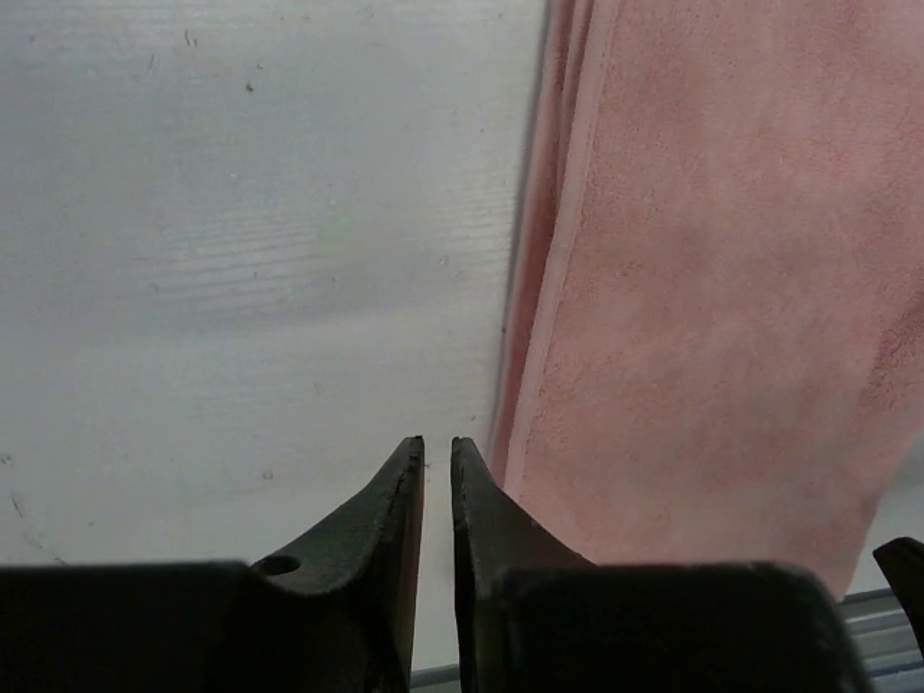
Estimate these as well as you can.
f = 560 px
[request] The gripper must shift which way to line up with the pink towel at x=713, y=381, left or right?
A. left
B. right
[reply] B.
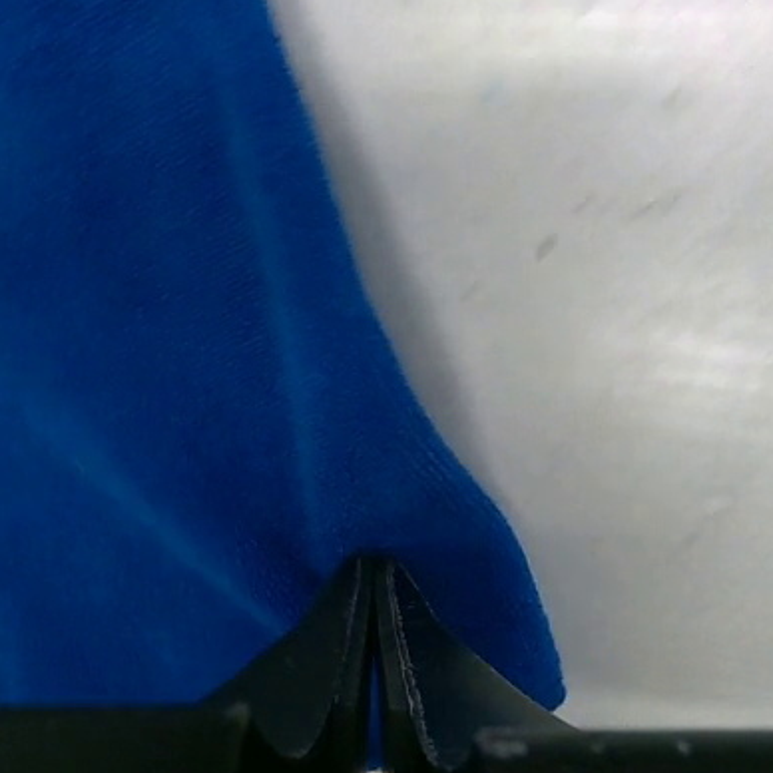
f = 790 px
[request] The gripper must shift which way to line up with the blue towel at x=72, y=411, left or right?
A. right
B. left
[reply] B.
